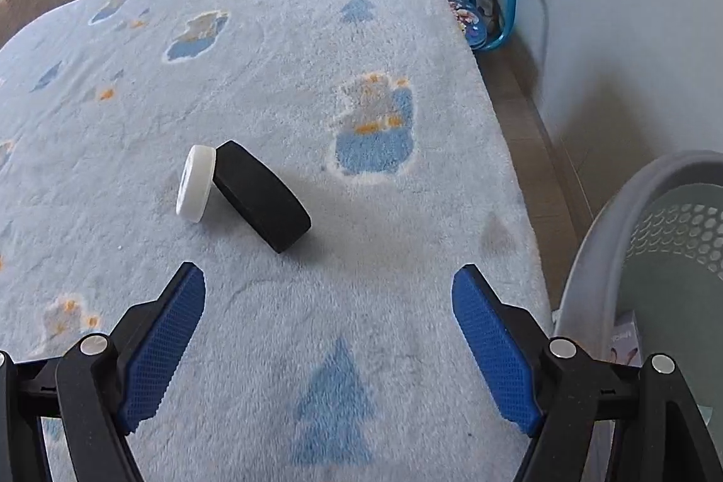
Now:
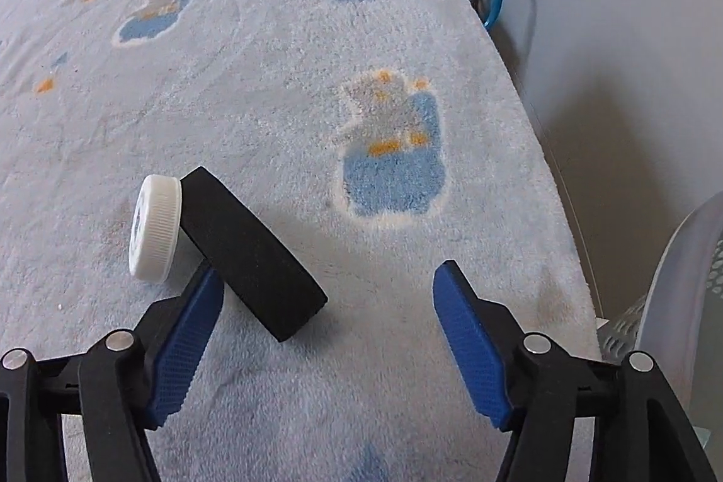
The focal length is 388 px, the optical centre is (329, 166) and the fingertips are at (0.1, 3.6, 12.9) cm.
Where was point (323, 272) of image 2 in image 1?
[316, 213]
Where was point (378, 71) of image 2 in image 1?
[368, 74]
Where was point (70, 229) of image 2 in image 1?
[130, 194]
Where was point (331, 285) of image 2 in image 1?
[321, 221]
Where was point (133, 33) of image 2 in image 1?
[178, 53]
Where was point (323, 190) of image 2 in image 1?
[320, 159]
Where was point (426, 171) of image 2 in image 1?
[398, 143]
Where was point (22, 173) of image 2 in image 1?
[90, 159]
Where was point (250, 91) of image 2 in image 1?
[270, 93]
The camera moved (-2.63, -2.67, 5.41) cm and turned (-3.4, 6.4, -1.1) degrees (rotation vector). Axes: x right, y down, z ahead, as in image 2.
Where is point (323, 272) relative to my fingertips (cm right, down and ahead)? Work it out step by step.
Match in image 1: (316, 213)
Lens distortion: small
Corrected for the turn = (316, 213) rotated by (3.4, -6.4, 1.1) degrees = (272, 189)
Parallax in y = 189 - 272 = -83 px
Pixels from centre = 189 - 166 = 23 px
Depth = (focal length * move down - pixels from centre * move ahead) / parallax = (388 * (-2.67) - 23 * 5.41) / (-83) = (-1035.96 - 124.43) / (-83) = -1160.39 / (-83) = 14.0 cm
Right of the camera = (x - centre x) * depth / focal length = (323 - 329) * 14.0 / 388 = -0.2 cm
Down from the camera = (y - centre y) * depth / focal length = (272 - 166) * 14.0 / 388 = 3.8 cm
Offset = (right, down, depth) - fingertips = (-0.2, 3.8, 14.0) - (0.1, 3.6, 12.9) = (-0.3, 0.2, 1.1) cm
Would the fingertips close on that exact spot? maybe
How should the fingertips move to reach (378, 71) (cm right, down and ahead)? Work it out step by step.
Match in image 1: (368, 74)
Lens distortion: small
Corrected for the turn = (368, 74) rotated by (3.4, -6.4, 1.1) degrees = (327, 50)
Parallax in x = 327 - 378 = -51 px
Pixels from centre = 327 - 329 = -2 px
Depth = (focal length * move right - pixels from centre * move ahead) / parallax = (388 * (-2.63) - (-2) * 5.41) / (-51) = (-1020.44 - (-10.82)) / (-51) = -1009.62 / (-51) = 19.8 cm
Right of the camera ~ 2.5 cm
Down from the camera ~ -5.0 cm
Offset = (right, down, depth) - fingertips = (2.5, -5.0, 19.8) - (0.1, 3.6, 12.9) = (2.4, -8.6, 6.9) cm
Would the fingertips close on that exact spot? no
